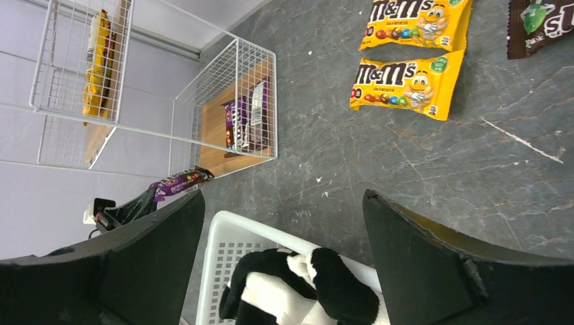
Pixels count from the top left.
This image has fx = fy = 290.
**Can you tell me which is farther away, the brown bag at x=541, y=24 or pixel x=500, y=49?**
pixel x=500, y=49

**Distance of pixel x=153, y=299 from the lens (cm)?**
about 9.2 centimetres

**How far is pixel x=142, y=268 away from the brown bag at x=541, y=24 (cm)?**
about 30.3 centimetres

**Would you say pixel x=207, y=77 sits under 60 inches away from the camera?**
yes

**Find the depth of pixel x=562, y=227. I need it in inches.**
about 8.5 inches

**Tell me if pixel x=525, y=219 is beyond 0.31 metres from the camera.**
no

